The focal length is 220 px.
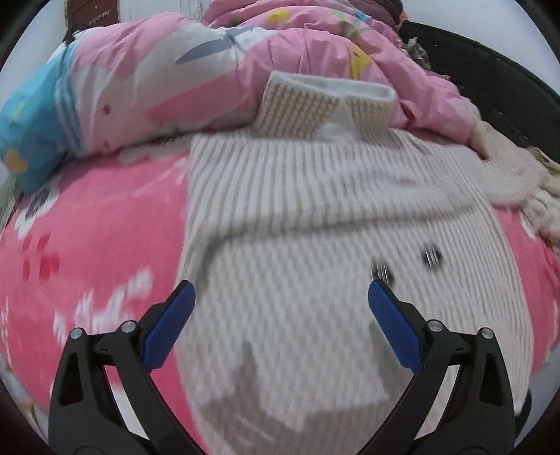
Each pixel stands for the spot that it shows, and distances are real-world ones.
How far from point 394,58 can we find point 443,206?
0.330 meters

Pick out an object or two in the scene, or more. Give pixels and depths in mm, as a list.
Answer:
- checked coat [333, 245]: 206 mm
- pink quilt [209, 77]: 269 mm

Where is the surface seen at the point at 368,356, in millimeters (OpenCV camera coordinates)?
(65, 99, 131)

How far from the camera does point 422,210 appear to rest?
0.244 meters

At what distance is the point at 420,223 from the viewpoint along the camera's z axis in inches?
9.01

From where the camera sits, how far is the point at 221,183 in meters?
0.259

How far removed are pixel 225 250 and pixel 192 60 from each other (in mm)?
298

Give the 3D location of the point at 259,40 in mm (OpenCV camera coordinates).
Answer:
(-38, -322, 275)

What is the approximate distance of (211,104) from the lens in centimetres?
30.8

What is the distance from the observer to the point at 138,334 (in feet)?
0.203

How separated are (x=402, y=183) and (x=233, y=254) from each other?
0.841 feet

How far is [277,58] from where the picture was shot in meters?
0.284

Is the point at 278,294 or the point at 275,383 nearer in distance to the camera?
the point at 275,383

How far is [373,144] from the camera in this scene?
1.146 ft

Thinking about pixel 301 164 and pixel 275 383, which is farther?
pixel 301 164

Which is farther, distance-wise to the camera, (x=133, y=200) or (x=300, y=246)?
(x=133, y=200)

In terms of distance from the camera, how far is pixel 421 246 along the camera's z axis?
20.7 cm

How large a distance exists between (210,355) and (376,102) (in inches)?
15.82
